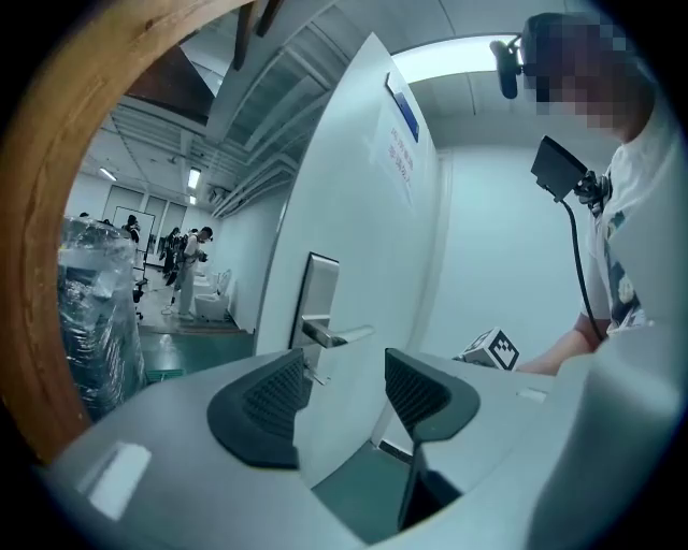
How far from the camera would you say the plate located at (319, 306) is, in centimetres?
The plate located at (319, 306) lies at roughly 27.2 centimetres from the camera.
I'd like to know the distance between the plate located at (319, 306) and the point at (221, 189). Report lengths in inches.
The vector from the plate located at (319, 306) to the point at (221, 189) has a length of 166.7 inches.
